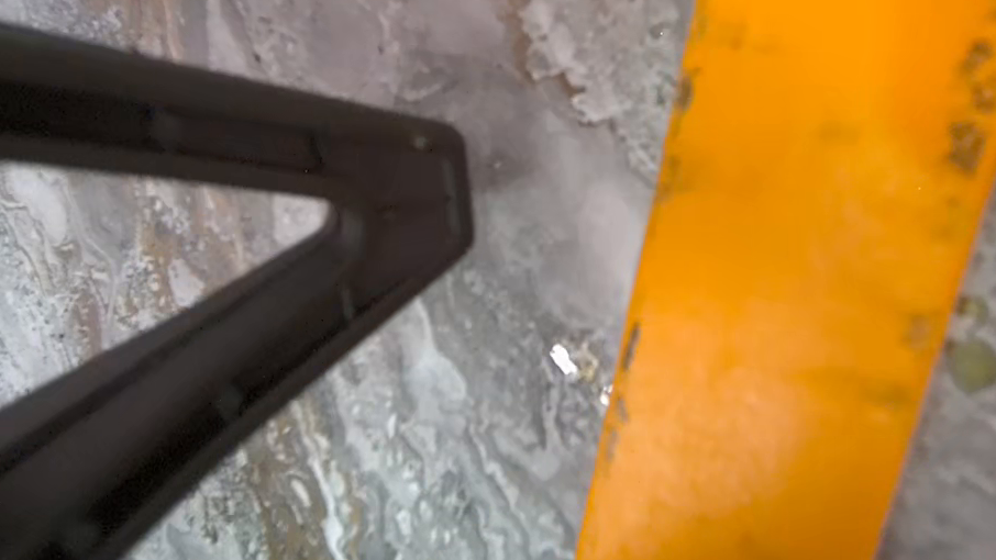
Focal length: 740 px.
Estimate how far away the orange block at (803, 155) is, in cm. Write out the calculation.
True span ~ 2.7 cm
Opposite edges: (675, 115), (982, 211)
Span in pixels = sqrt((982 - 675)**2 + (211 - 115)**2) = 322 px
Depth = focal length * true span / span in pixels = 740 * 2.7 / 322 = 6.2 cm
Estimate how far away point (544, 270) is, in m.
0.098
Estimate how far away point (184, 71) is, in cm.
6.7
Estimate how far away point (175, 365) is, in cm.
7.5
